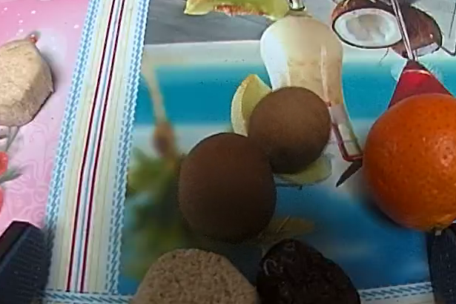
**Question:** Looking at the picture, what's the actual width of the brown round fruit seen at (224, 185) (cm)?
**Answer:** I'd put it at 2.2 cm.

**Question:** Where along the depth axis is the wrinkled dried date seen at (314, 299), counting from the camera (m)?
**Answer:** Close to 0.093 m.

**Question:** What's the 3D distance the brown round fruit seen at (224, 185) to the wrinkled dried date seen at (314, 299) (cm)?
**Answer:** Looks like 3.3 cm.

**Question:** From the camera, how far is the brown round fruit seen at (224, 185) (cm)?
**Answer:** Depth: 10.1 cm.

